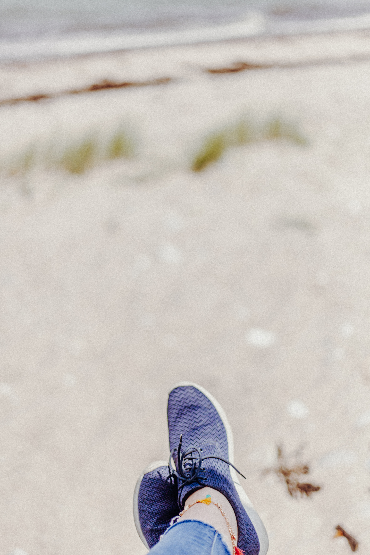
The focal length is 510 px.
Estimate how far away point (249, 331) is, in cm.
90.5
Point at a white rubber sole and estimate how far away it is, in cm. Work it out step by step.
Location: (136, 497)
Endpoints: (139, 537), (151, 463)
Size in pixels = √((151 - 139)² + (537 - 463)²) = 75 px
Physical size ≈ 10.6 cm
Distance = focal length · physical size / size in pixels = 510 · 10.6 / 75 = 72.1 cm
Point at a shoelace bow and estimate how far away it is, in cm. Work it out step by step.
Location: (191, 467)
Endpoints: (170, 472), (229, 460)
Size in pixels = √((229 - 170)² + (472 - 460)²) = 60 px
Physical size ≈ 8.8 cm
Distance = focal length · physical size / size in pixels = 510 · 8.8 / 60 = 74.8 cm
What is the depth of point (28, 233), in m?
1.090
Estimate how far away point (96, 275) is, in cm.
100.6
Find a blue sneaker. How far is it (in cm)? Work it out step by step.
Location: (154, 503)
Endpoints: (148, 548), (160, 460)
Size in pixels = √((160 - 148)² + (548 - 460)²) = 89 px
Physical size ≈ 12.7 cm
Distance = focal length · physical size / size in pixels = 510 · 12.7 / 89 = 72.8 cm
